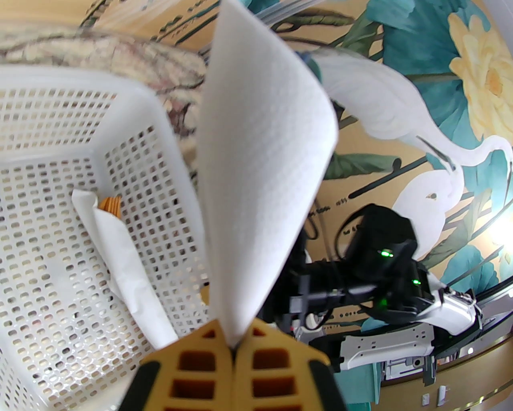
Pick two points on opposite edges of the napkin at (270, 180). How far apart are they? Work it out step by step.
True span ≈ 3.2 cm
Endpoints: (198, 166), (316, 190)
Span in pixels = √((316 - 198)² + (190 - 166)²) = 120 px
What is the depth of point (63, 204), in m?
0.253
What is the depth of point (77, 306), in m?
0.228
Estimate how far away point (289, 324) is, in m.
0.237
